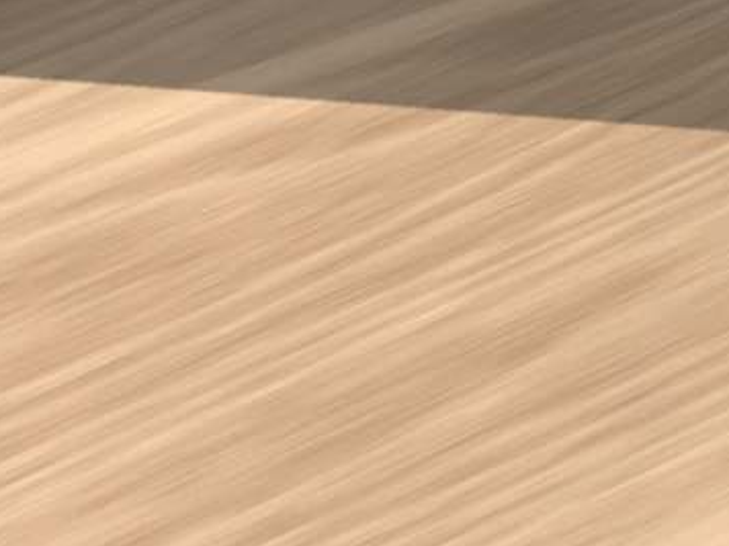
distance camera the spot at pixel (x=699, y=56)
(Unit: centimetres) 28.1
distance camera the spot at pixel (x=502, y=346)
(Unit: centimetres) 25.9
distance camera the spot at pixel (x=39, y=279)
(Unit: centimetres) 26.3
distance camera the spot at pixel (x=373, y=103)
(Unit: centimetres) 27.7
